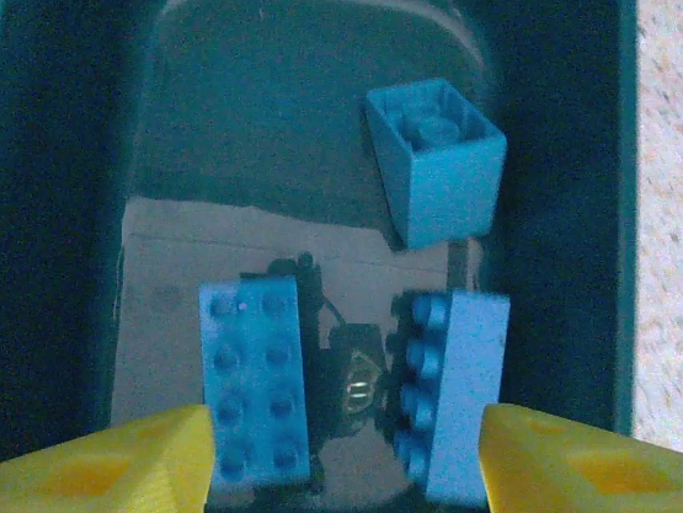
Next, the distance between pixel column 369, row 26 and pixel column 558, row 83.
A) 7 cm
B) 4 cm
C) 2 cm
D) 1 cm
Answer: A)
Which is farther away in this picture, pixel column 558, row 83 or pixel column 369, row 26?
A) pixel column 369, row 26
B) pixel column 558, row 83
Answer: A)
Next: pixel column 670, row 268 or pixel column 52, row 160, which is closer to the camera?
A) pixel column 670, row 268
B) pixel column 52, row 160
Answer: B)
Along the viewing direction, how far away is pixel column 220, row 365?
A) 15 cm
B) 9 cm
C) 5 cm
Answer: A)
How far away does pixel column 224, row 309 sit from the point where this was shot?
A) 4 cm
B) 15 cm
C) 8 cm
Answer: B)
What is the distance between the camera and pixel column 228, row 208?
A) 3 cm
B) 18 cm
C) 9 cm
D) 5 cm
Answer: B)
